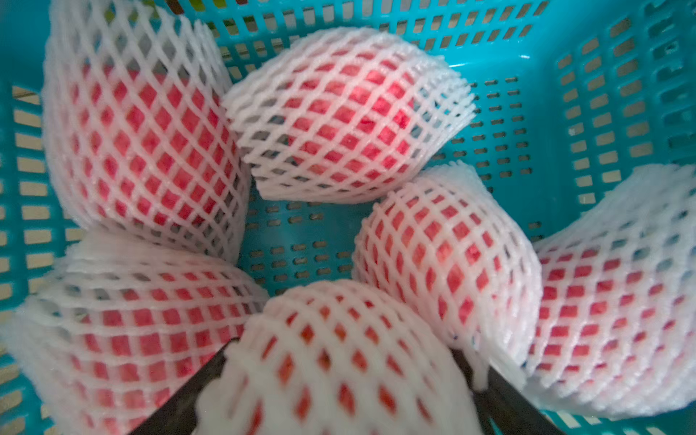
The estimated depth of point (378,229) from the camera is 11.8 cm.
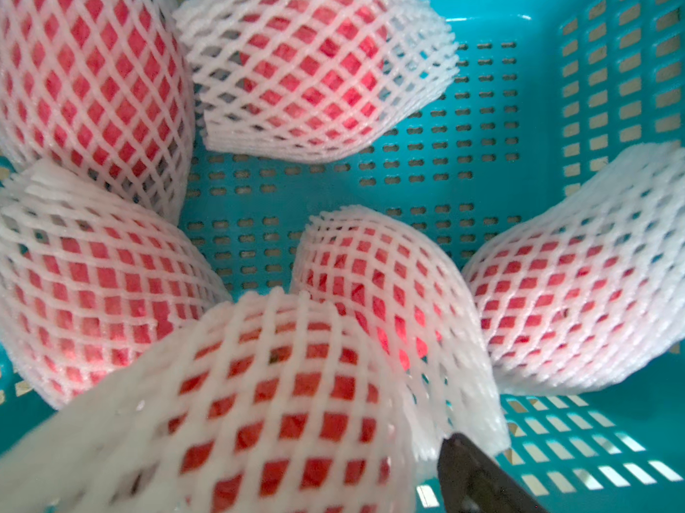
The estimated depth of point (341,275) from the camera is 13.7 cm.
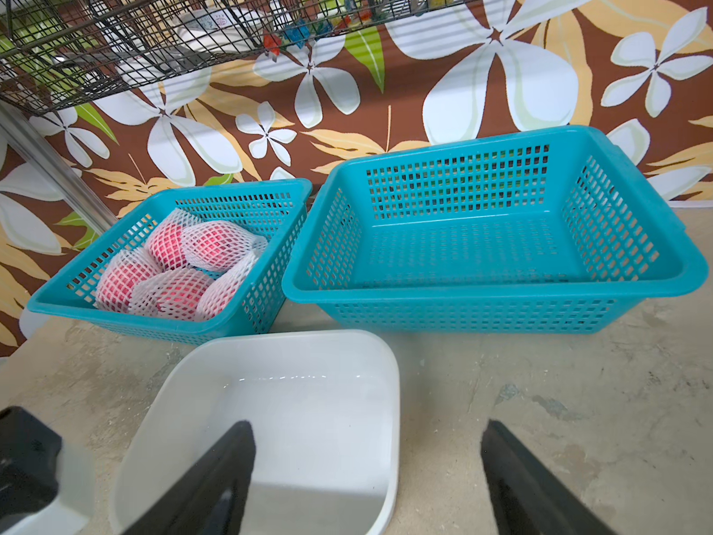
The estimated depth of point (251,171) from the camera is 54.6 cm.
